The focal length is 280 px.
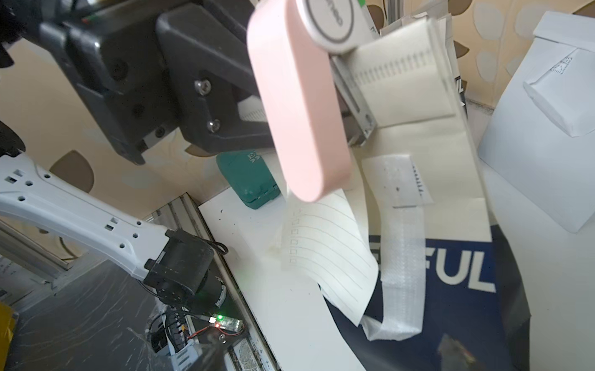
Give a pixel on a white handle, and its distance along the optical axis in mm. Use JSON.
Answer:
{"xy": [403, 267], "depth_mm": 145}

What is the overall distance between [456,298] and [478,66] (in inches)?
28.69

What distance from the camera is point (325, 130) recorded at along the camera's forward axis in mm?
97

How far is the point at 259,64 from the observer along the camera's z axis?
9.8cm

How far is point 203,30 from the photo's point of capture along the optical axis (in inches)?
5.35

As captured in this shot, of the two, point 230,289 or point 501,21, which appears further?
point 501,21

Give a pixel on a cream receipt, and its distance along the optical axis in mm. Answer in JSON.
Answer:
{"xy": [334, 245], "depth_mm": 172}

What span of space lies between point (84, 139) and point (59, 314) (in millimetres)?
324

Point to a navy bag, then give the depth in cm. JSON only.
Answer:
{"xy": [463, 301], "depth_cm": 12.9}

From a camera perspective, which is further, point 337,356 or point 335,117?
point 337,356

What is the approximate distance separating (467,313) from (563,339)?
1.137ft

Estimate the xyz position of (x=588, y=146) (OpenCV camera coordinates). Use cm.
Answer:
(42.2, -5.3, 36.3)

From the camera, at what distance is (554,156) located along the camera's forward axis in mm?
406

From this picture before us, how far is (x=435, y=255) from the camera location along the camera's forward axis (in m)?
0.132

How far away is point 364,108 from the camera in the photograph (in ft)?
0.362

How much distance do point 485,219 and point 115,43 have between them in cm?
16.5

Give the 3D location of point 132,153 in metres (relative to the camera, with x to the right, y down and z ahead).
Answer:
(-0.086, -0.015, 0.160)

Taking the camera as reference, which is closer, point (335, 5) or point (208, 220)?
point (335, 5)

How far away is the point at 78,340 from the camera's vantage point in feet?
1.763

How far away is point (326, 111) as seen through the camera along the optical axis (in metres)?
0.096
